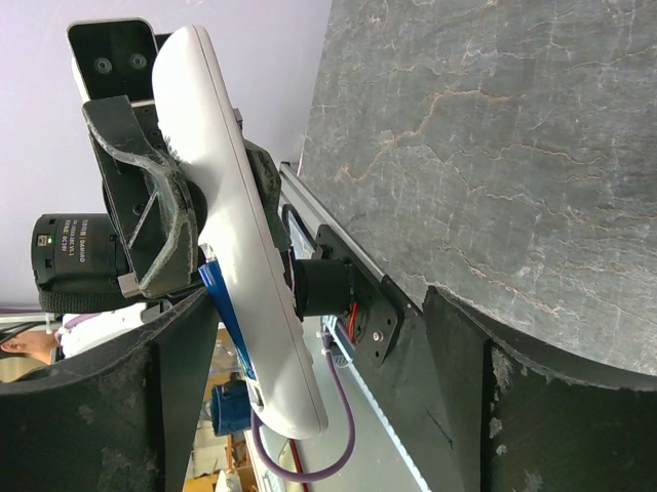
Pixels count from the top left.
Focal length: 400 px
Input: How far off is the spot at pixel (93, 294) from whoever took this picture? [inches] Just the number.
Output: 10.1
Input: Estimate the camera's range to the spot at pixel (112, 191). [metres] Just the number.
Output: 0.184
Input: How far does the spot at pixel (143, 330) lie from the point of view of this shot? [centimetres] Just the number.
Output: 10.5
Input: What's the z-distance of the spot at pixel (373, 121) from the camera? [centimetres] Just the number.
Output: 43.1
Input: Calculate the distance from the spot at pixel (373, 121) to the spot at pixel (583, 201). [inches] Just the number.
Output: 9.9
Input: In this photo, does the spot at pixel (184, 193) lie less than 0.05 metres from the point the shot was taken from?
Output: nope
